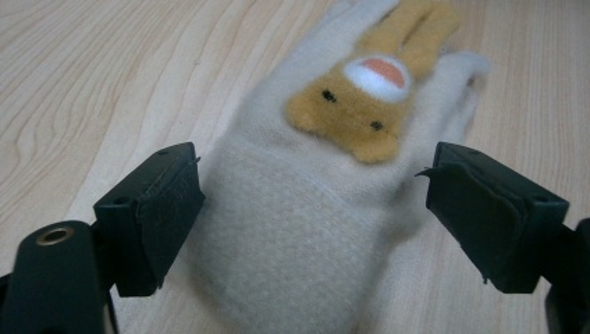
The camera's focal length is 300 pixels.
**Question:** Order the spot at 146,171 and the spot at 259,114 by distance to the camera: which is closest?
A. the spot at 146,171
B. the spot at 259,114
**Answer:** A. the spot at 146,171

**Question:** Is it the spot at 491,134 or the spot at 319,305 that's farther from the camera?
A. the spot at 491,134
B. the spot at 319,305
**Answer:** A. the spot at 491,134

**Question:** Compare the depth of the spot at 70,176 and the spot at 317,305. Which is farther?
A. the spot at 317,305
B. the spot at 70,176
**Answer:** B. the spot at 70,176

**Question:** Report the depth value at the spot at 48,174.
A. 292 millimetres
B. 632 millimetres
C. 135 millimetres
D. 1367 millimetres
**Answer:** C. 135 millimetres

